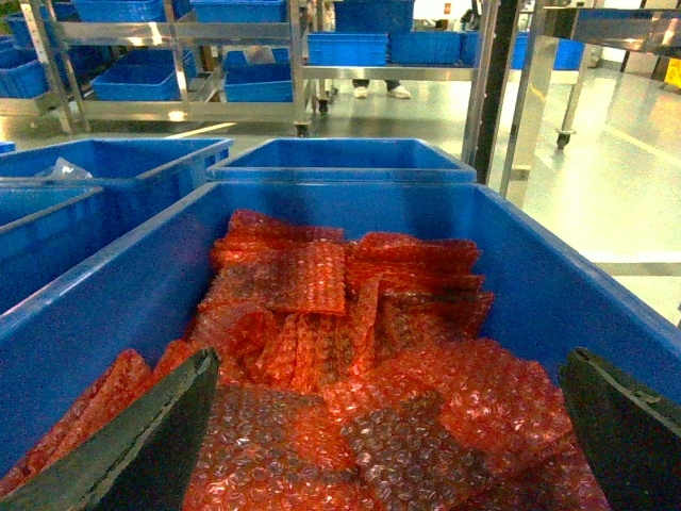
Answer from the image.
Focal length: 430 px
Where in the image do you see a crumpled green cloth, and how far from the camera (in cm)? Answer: I'd need a view that shows the crumpled green cloth, and this one doesn't.
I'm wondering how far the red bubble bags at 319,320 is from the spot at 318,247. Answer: approx 11.3 cm
